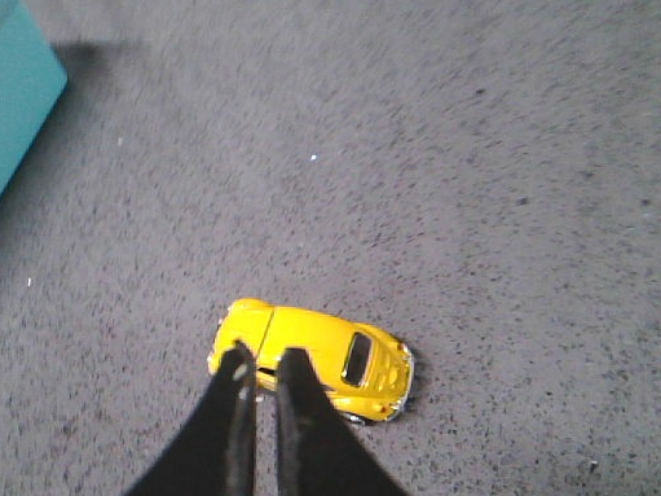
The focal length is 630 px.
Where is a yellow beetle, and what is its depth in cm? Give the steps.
Position in the image: (364, 365)
Edge pixels: (220, 325), (409, 389)
Span in the image = √((409 - 220)² + (389 - 325)²) = 200 px
Real span ≈ 10.4 cm
Distance from the camera = focal length · real span / span in the image = 630 · 10.4 / 200 = 32.8 cm
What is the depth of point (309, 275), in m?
0.377
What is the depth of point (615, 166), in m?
0.357
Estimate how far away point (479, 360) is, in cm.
32.1
